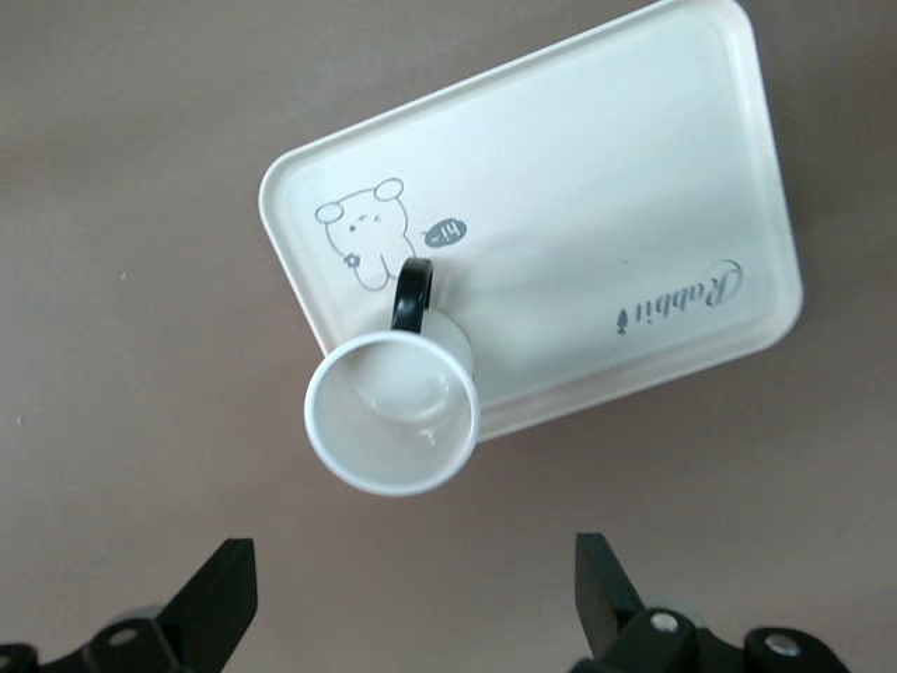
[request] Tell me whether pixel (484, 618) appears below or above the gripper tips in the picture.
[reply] Below
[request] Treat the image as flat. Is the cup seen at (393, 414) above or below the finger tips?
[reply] Above
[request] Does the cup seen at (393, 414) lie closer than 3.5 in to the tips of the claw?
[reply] No
